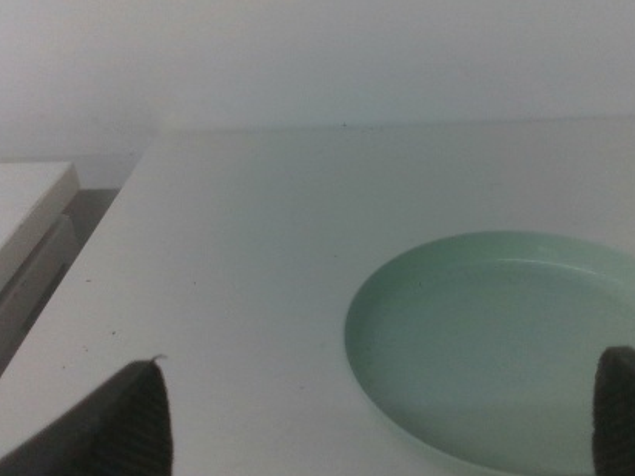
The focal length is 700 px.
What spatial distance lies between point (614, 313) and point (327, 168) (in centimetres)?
26.2

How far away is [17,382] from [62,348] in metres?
0.03

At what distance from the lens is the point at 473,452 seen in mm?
313

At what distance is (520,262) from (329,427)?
17.2 centimetres

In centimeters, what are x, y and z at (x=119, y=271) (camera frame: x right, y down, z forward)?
(-12.8, 2.2, 46.3)

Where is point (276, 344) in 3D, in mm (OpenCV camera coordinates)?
(-22, 59, 388)

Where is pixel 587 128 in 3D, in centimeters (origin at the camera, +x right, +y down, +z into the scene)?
(23.5, -9.5, 59.4)

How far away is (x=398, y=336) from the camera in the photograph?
15.12 inches

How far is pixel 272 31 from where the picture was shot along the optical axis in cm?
58.5

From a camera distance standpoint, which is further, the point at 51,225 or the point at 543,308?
the point at 51,225

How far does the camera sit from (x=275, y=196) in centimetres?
53.5

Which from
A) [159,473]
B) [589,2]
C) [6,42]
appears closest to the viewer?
[159,473]

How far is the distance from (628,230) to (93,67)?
0.45 meters

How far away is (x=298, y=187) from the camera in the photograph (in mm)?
544

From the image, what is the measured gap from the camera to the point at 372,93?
0.61 meters

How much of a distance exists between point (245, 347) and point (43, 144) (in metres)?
0.37

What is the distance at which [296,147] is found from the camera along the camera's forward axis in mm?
607

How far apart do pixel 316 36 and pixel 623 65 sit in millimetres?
264

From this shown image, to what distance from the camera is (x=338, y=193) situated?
1.745 feet

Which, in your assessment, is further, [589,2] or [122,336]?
[589,2]

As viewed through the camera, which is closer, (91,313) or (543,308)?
(543,308)

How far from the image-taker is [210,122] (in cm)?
63.5

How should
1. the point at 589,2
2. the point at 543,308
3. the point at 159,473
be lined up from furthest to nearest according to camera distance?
the point at 589,2 > the point at 543,308 > the point at 159,473
